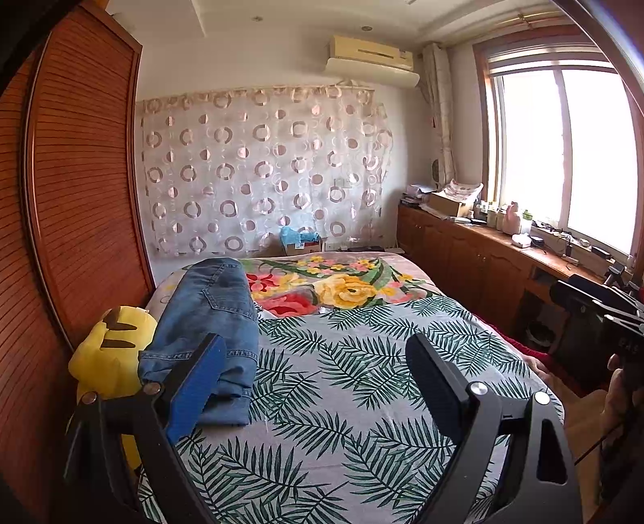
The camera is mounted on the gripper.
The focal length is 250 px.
- Determine whether pixel x=395, y=248 is positioned at a distance of less than 1 m from the camera.
- no
- what depth is the blue jeans at x=210, y=323 at
Answer in meters.
- The depth is 0.34 m.
- At what distance from the camera does the patterned curtain at x=260, y=173 appear, in meters?
- That's 1.89 m.
- Which one is farther, camera-wise: the yellow plush toy at x=108, y=347 or pixel x=435, y=374?
- The farther one is the yellow plush toy at x=108, y=347.
- How do the wooden counter at x=503, y=251 and pixel x=317, y=178 compare, which is closer to the camera?
- That would be the wooden counter at x=503, y=251.
- What is the true 3D distance from the yellow plush toy at x=108, y=347 to the wooden counter at x=503, y=251, in meters?
- 1.81 m
- is pixel x=384, y=241 behind the bed at x=342, y=376 depth-wise
- yes
- Distance of pixel x=189, y=136 from the lens, in meters?
- Close to 1.62 m.
